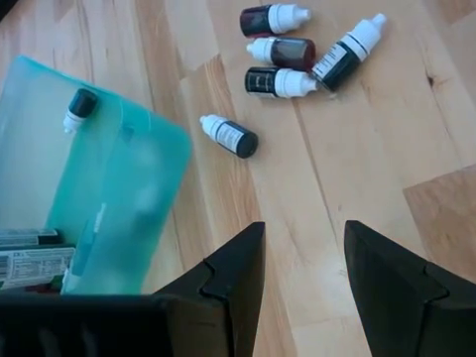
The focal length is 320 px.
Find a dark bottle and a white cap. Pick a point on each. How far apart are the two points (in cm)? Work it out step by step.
Dark bottle: pixel (288, 53), depth ≈ 19.7 cm
White cap: pixel (288, 15), depth ≈ 20.3 cm
Difference in the image plane ≈ 2.7 cm
Depth difference = 20.3 - 19.7 = 0.6 cm
Total distance = √(difference in the image plane² + depth difference²) = √(2.7² + 0.6²) = 2.8 cm
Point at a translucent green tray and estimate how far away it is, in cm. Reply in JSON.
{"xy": [87, 182], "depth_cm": 31.5}
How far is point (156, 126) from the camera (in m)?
0.215
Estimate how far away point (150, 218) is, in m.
0.240
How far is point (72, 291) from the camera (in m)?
0.206
